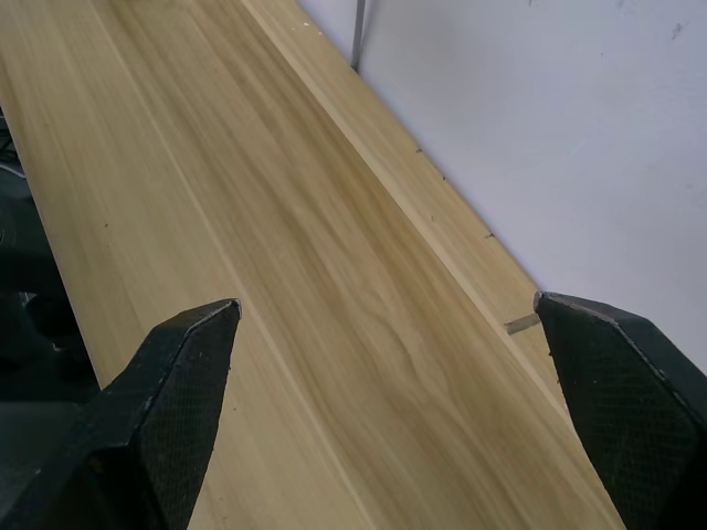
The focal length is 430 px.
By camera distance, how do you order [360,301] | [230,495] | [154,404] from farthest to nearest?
[360,301]
[230,495]
[154,404]

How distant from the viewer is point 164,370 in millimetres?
66

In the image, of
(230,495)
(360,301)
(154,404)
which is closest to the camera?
(154,404)

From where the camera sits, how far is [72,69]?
0.374 metres

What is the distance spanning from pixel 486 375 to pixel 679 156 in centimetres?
17.0

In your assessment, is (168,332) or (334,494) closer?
(168,332)

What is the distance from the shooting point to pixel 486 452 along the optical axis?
0.272 m

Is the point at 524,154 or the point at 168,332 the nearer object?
the point at 168,332

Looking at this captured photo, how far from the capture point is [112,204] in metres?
0.313

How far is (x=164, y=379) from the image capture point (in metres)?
0.065

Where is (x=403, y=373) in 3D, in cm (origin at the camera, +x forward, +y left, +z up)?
(28.7, -3.3, -7.2)

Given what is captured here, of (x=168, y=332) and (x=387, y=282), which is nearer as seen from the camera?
(x=168, y=332)

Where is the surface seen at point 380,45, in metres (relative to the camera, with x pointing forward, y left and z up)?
(0.385, -0.024, 0.198)

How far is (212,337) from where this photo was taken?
85 mm

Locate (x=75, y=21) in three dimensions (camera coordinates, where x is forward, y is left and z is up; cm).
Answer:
(40.7, 26.7, 23.5)

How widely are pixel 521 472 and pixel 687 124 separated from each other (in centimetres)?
21.4

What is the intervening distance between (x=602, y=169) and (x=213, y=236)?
25.6 centimetres

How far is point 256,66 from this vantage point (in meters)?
0.408

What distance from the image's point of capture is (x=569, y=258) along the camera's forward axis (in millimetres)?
293

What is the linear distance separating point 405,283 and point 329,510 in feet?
0.510

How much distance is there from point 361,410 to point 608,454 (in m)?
0.209

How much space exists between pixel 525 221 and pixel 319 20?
0.315m

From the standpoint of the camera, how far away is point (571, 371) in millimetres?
90
